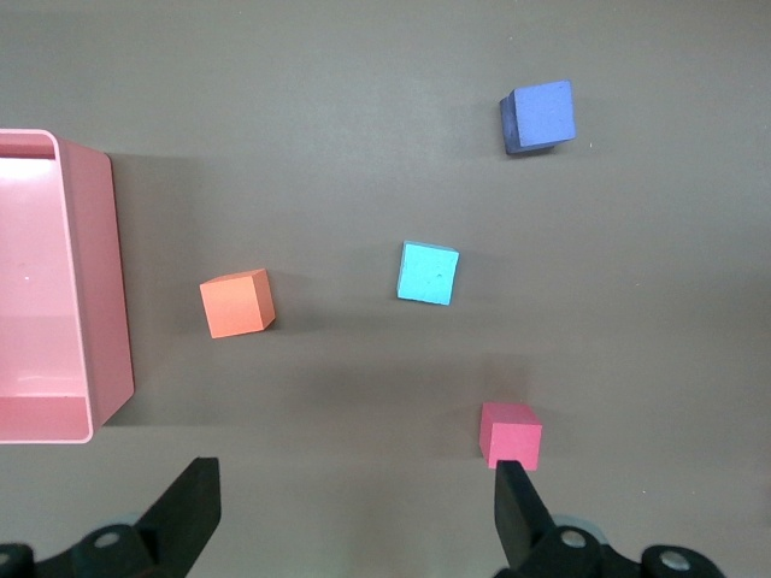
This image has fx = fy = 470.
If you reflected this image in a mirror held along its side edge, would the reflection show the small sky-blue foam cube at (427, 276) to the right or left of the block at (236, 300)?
left
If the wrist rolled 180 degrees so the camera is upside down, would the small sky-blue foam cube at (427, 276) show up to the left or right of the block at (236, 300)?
left
